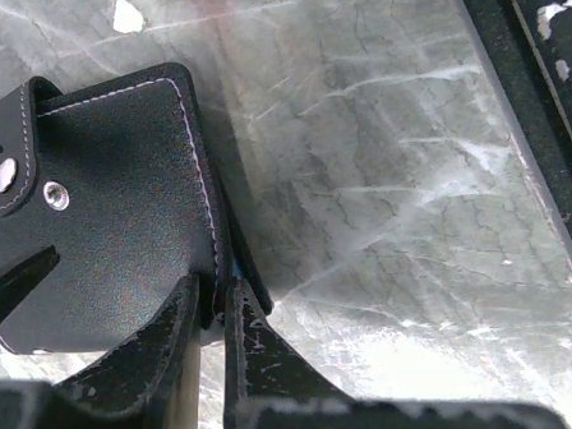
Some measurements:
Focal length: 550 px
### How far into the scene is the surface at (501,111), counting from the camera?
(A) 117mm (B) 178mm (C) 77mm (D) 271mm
(A)

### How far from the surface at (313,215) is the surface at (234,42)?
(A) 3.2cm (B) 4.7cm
(B)

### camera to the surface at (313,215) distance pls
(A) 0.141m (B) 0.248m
(A)

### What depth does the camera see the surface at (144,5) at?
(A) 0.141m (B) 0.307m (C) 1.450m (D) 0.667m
(A)

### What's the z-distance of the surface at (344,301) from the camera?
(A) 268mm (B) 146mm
(B)

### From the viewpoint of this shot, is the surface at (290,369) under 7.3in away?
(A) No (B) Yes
(B)

